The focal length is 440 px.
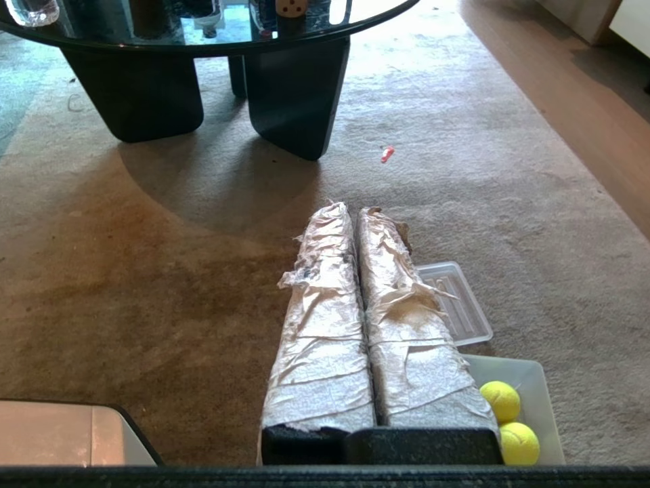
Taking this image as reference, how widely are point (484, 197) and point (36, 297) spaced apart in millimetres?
1023

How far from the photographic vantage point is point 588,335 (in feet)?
2.767

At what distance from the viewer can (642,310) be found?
88.5cm

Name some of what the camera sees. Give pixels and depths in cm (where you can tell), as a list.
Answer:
- ribbed lid (456, 306): 86.6 cm
- black table (219, 36): 64.7 cm
- carpet (117, 271): 89.3 cm
- clear box (536, 393)

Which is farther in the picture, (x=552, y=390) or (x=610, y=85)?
(x=610, y=85)

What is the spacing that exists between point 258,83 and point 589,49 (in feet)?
4.474

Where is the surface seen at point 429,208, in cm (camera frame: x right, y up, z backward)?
(24.9, 8.5, -105.0)

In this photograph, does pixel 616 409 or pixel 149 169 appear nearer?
pixel 616 409

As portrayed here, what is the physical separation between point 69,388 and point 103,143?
0.701 m

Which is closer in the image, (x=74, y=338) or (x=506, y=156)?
(x=74, y=338)

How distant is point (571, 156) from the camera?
3.990 ft

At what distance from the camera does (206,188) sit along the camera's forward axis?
3.496ft

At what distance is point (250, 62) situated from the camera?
1.046 m

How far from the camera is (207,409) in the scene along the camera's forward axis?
71.9cm

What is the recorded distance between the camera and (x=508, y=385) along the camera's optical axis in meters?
0.726

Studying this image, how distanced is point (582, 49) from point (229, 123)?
138.9cm

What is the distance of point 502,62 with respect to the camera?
1570 mm

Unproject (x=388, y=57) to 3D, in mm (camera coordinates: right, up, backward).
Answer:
(222, 665, -1550)
